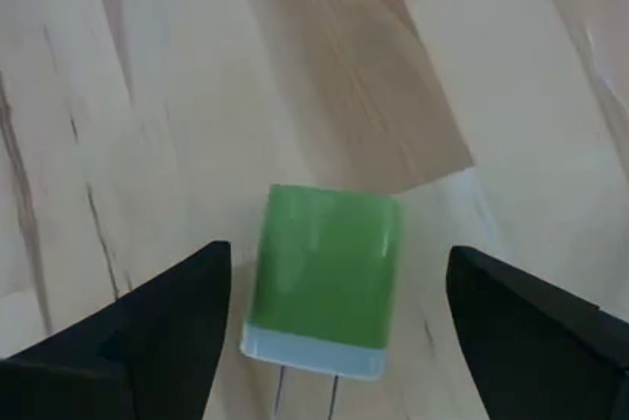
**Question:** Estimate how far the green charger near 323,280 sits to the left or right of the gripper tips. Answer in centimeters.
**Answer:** left 0.4 centimeters

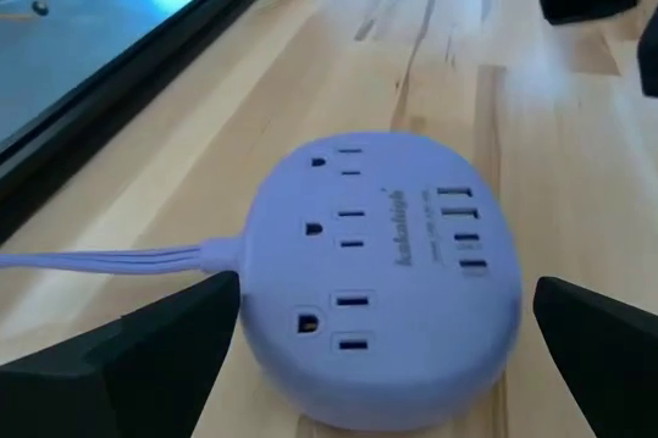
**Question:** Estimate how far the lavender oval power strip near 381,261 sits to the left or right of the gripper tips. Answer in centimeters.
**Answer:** left 0.2 centimeters

